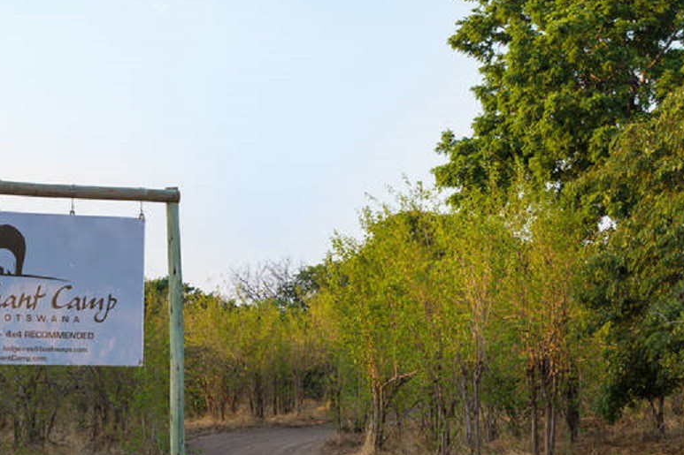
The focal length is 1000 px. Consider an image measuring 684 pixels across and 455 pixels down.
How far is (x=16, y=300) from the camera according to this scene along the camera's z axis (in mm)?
8854

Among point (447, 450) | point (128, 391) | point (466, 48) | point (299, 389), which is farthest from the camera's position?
point (299, 389)

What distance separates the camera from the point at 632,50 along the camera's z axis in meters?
24.0

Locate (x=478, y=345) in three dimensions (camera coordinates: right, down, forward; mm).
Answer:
(2396, 2093, 17668)

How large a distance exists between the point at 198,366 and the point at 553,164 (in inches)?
718

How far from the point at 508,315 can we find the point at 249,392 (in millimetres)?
22750

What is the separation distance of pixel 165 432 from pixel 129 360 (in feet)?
34.0

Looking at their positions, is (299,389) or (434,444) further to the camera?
(299,389)

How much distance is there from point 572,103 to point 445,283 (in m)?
7.24

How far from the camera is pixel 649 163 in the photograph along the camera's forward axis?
788 inches

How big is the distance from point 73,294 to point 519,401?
14.8 m

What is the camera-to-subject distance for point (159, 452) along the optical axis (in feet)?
62.2

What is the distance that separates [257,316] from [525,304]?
2267cm

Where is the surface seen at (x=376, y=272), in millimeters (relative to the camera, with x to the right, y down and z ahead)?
(840, 1112, 24560)

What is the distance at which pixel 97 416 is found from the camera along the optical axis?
77.2 ft

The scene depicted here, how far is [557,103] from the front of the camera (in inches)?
930

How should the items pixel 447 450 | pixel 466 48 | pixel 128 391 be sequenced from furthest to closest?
pixel 466 48, pixel 128 391, pixel 447 450

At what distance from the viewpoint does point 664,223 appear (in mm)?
19067

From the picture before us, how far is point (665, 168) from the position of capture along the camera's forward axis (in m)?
19.2

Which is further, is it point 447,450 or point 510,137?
point 510,137

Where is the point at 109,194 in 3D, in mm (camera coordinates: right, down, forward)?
(-2120, -296, 9108)

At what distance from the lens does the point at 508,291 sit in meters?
19.6

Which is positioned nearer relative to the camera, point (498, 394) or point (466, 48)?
point (498, 394)
